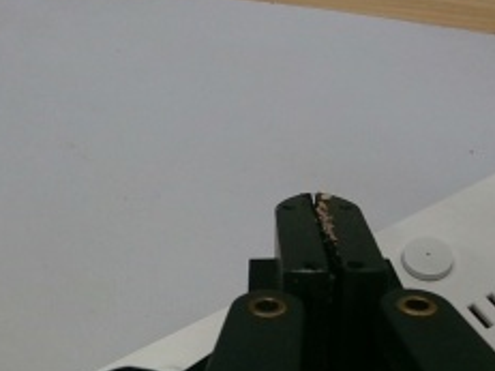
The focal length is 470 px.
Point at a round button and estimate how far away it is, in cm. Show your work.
Location: (427, 260)
Opposite edges: (401, 258), (453, 258)
Apparent span = 453 − 401 = 52 px
Physical span ≈ 1.5 cm
Depth = focal length × physical span ÷ apparent span = 470 × 1.5 ÷ 52 = 13.6 cm
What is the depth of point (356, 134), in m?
0.239
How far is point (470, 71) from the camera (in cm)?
25.9
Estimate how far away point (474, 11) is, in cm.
32.3
